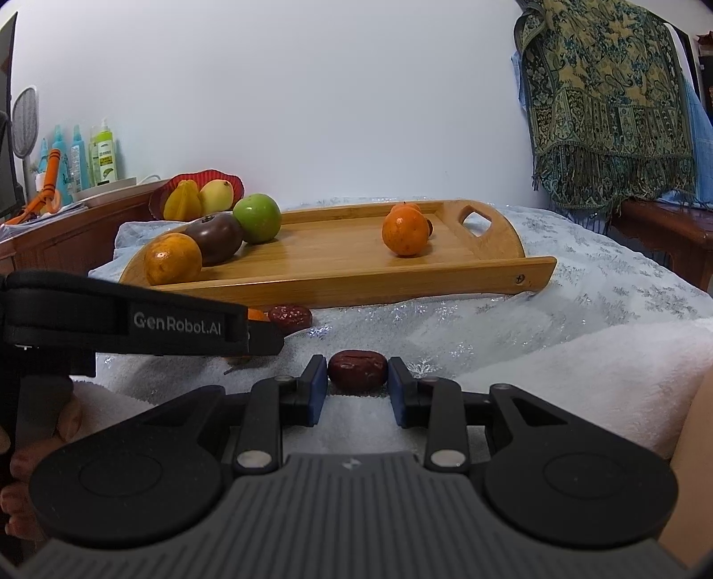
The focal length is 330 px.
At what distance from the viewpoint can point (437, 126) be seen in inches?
27.88

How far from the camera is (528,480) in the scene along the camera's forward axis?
4.6 cm

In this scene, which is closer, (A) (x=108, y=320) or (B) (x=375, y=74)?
(A) (x=108, y=320)

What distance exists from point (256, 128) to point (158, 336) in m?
0.79

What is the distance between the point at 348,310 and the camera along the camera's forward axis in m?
0.22

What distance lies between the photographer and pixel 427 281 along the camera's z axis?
0.22m

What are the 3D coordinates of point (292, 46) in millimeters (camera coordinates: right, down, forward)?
(-147, -580, 646)

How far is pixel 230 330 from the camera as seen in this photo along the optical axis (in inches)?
4.30

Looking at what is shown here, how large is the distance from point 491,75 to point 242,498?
0.89 metres

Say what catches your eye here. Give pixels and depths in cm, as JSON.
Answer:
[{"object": "red date", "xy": [357, 372], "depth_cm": 12.5}, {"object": "tray", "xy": [357, 285], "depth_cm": 22.1}]

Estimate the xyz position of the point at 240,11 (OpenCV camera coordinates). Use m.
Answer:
(-0.293, -0.706, 0.604)

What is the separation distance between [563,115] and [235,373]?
30.17 inches

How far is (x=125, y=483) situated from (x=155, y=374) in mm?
156

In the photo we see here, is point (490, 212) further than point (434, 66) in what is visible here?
No

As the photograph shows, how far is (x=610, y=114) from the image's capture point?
54.4 cm

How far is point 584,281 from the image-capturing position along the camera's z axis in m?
0.24

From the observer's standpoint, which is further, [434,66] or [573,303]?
[434,66]

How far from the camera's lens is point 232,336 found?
11.0cm
